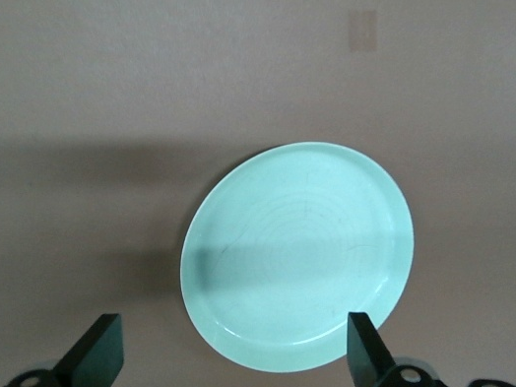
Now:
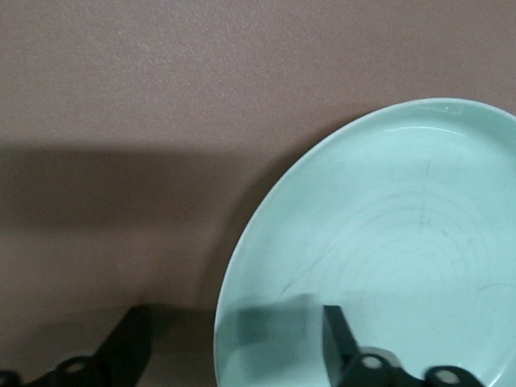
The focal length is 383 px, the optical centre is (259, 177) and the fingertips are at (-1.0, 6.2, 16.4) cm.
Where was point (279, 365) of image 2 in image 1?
[220, 288]
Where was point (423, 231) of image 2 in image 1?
[307, 215]
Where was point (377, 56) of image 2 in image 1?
[275, 114]
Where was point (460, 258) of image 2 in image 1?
[334, 230]
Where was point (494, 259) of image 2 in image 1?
[357, 230]
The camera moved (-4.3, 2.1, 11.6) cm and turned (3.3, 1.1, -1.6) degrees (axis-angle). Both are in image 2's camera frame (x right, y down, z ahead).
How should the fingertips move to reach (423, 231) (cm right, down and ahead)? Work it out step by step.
Match in image 1: (307, 215)
Lens distortion: small
Without the rotation = (307, 215) rotated by (-3.3, -1.1, 1.6) degrees = (298, 239)
Shift in x = 298 - 423 = -125 px
Pixels from centre = 298 - 259 = 39 px
Depth = (focal length * move right - pixels from centre * move ahead) / shift = (383 * (-4.3) - 39 * 11.6) / (-125) = (-1646.9 - 452.4) / (-125) = -2099.3 / (-125) = 16.8 cm
Right of the camera = (x - centre x) * depth / focal length = (423 - 259) * 16.8 / 383 = 7.2 cm
Down from the camera = (y - centre y) * depth / focal length = (231 - 177) * 16.8 / 383 = 2.4 cm
From the fingertips = (right, down, depth) - fingertips = (7.2, 2.4, 16.8) - (-1.0, 6.2, 16.4) = (8.2, -3.8, 0.4) cm
Between the fingers? no
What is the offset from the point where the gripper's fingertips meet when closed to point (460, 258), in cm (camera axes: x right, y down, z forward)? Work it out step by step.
Match in image 1: (334, 230)
Lens distortion: small
Without the rotation = (334, 230) rotated by (-3.3, -1.1, 1.6) degrees = (325, 254)
Shift in x = 325 - 460 = -135 px
Pixels from centre = 325 - 259 = 66 px
Depth = (focal length * move right - pixels from centre * move ahead) / shift = (383 * (-4.3) - 66 * 11.6) / (-135) = (-1646.9 - 765.6) / (-135) = -2412.5 / (-135) = 17.9 cm
Right of the camera = (x - centre x) * depth / focal length = (460 - 259) * 17.9 / 383 = 9.4 cm
Down from the camera = (y - centre y) * depth / focal length = (258 - 177) * 17.9 / 383 = 3.8 cm
From the fingertips = (right, down, depth) - fingertips = (9.4, 3.8, 17.9) - (-1.0, 6.2, 16.4) = (10.4, -2.4, 1.5) cm
Between the fingers? no
